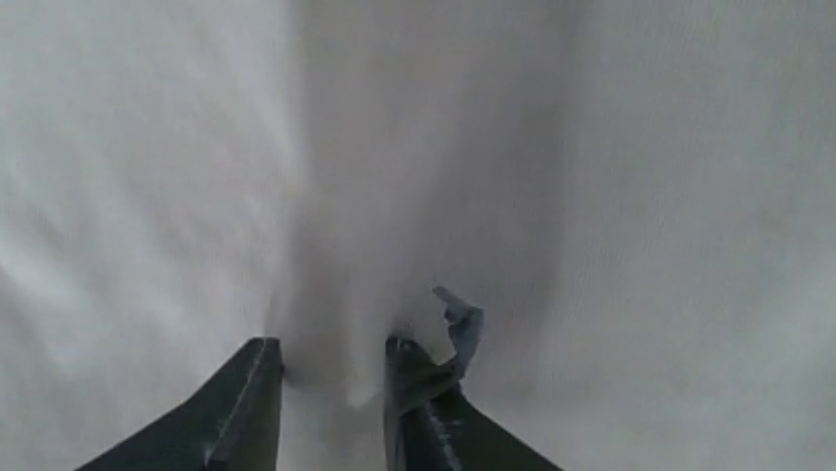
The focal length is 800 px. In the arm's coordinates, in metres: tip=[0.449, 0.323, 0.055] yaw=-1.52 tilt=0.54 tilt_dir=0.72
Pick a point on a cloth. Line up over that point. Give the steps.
Cloth: pixel (609, 57)
Going straight down, the gripper lands at: (361, 314)
Error right in the image: about 0.041 m
Error up in the image: about 0.055 m
Image right, in the arm's axes = (cos(yaw), sin(yaw)) = (cos(-1.52), sin(-1.52)) = (0.051, -0.999)
Image up, in the arm's axes = (-sin(yaw), cos(yaw)) = (0.999, 0.051)
Move = error right * image right + error up * image up = 0.041 * (0.051, -0.999) + 0.055 * (0.999, 0.051) = (0.057, -0.038) m
New position = tip + move = (0.449, 0.323) + (0.057, -0.038) = (0.506, 0.285) m
Distance to move = sqrt(0.057^2 + (-0.038)^2) = 0.069 m
Lined up already (within 0.02 m)? 0.069 >= 0.02, so no
